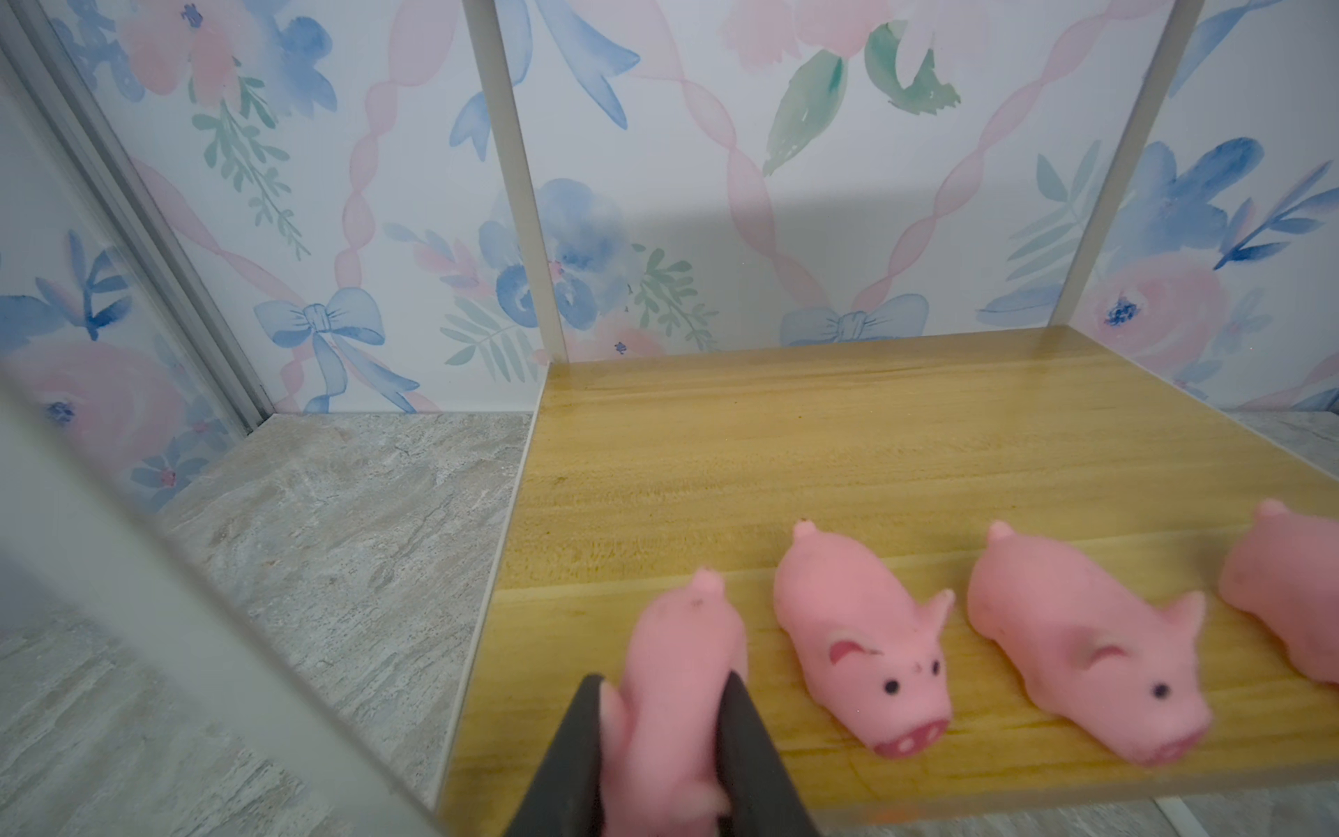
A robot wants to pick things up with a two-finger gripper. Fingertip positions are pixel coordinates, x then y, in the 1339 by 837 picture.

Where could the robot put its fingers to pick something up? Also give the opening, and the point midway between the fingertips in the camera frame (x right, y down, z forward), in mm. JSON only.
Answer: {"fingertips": [[734, 731], [905, 559]], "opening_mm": 70, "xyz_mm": [45, 50, 121]}

